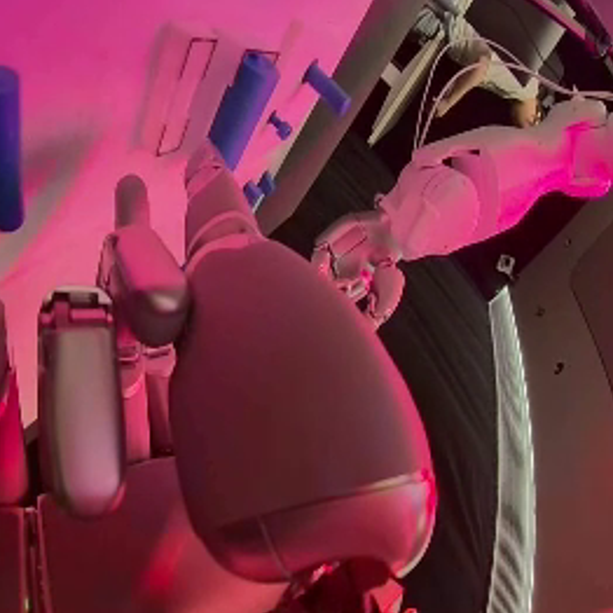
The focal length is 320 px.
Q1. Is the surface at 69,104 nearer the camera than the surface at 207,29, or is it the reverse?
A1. The surface at 69,104.

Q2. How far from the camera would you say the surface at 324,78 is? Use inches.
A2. About 9.4 inches.

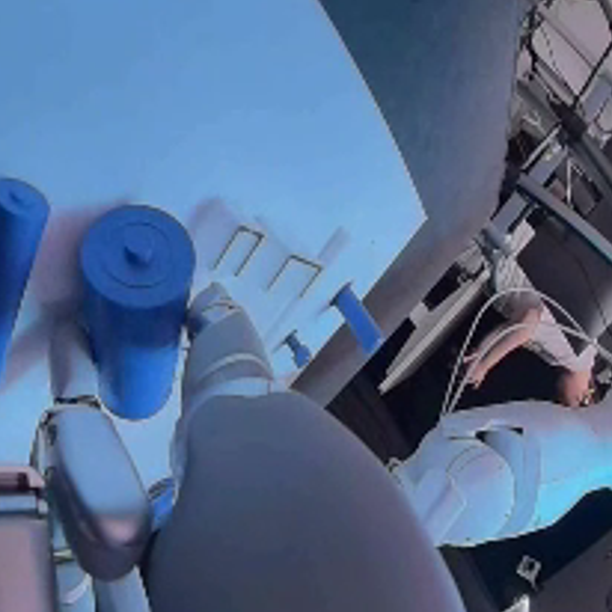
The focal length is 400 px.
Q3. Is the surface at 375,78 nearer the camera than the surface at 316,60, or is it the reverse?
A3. The surface at 316,60.

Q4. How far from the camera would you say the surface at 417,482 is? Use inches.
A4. About 15.1 inches.

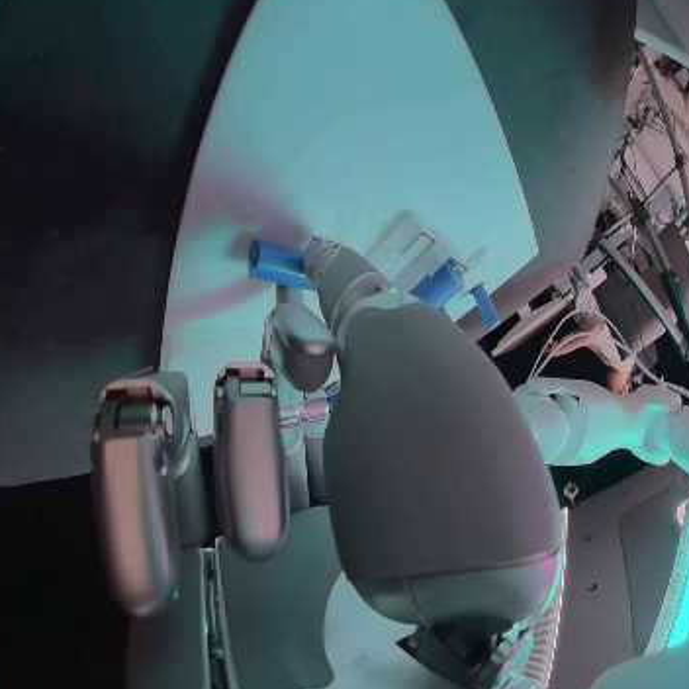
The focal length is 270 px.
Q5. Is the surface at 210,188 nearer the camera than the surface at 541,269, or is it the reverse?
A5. The surface at 210,188.

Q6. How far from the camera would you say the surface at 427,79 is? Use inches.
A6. About 3.1 inches.

